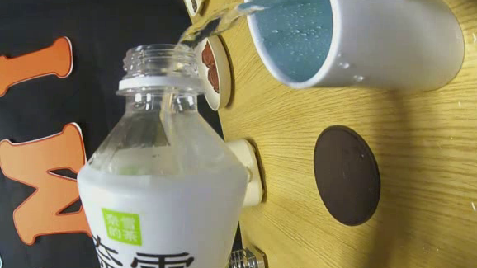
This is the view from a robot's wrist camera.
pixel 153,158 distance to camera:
73 mm
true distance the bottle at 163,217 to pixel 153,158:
19 mm
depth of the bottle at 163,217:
68 mm
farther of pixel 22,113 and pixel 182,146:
pixel 22,113
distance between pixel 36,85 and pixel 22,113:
99 mm
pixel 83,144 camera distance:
613 mm
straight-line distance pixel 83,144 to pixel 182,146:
653 mm
